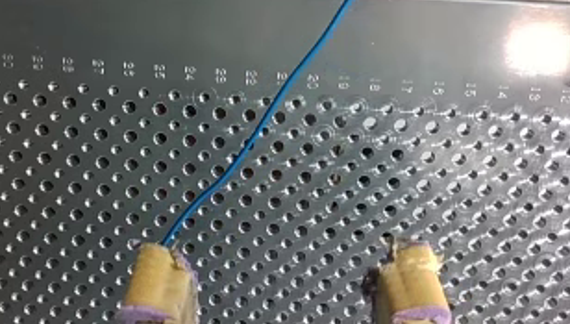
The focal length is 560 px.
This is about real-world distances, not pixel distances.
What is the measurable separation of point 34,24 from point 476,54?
0.918 ft

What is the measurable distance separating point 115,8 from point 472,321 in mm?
326

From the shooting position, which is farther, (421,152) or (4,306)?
(4,306)

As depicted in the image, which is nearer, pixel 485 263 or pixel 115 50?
pixel 115 50

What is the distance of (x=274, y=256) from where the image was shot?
1.313ft

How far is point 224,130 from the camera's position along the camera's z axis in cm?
37.3

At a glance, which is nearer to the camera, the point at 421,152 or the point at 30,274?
the point at 421,152

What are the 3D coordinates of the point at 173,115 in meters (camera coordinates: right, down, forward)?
(-0.075, -0.031, 0.372)

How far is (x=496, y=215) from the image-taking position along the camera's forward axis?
0.38m

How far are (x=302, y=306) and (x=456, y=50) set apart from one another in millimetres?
206

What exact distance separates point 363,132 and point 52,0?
0.704ft

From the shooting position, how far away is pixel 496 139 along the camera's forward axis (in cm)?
36.6

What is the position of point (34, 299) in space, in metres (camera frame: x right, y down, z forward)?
(-0.189, 0.103, 0.415)

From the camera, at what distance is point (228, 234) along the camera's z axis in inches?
15.50

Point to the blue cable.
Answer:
(308,62)

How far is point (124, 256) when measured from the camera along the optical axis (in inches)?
15.97

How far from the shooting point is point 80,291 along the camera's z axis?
41.5 centimetres

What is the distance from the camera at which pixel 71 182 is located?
0.39 metres
